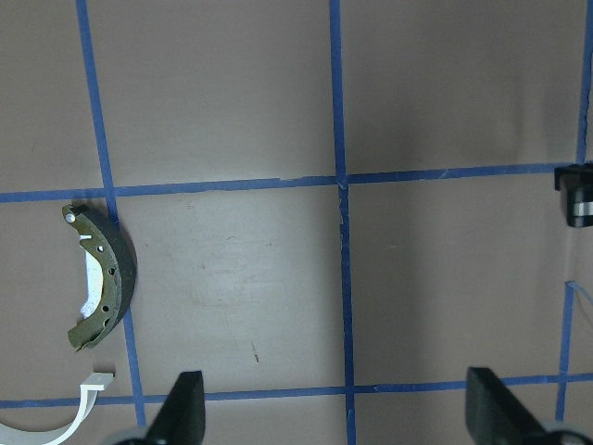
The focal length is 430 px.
Query: How far across, left or right, is the brake shoe @ [107, 278] from the jaws in cm? Reply in plain English.
Result: To be in line with the brake shoe @ [107, 278], the fingertips should slide 21.2 centimetres to the left.
Query: How much further along its pointing direction must the tool tip go to reach the level of the brake shoe @ [107, 278] in cm? Reply in plain English.
Result: Only counting the approach direction, the brake shoe @ [107, 278] is forward of the fingertip plane by 27.9 centimetres.
